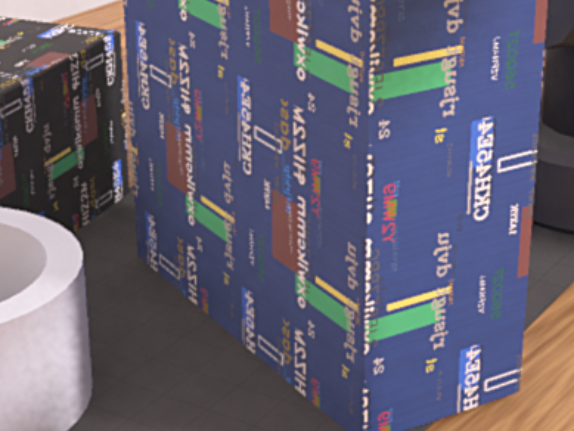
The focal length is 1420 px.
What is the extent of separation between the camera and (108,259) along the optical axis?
56.6 centimetres

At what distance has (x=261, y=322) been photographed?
483 mm

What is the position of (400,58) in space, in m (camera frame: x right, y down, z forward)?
(0.031, -0.044, 0.395)

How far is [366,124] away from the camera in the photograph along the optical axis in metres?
0.399

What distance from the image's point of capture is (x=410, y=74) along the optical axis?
399mm

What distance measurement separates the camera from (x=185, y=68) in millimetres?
492

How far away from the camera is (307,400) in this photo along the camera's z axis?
18.35 inches

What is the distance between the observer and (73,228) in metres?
0.586

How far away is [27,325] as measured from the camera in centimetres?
42.2

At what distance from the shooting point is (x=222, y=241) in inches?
19.54
